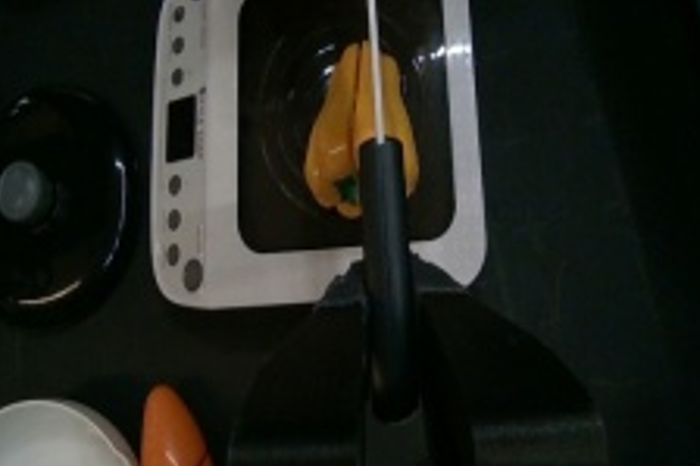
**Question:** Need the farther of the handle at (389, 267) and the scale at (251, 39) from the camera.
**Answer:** scale

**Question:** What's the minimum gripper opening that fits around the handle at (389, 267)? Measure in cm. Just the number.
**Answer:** 1.0

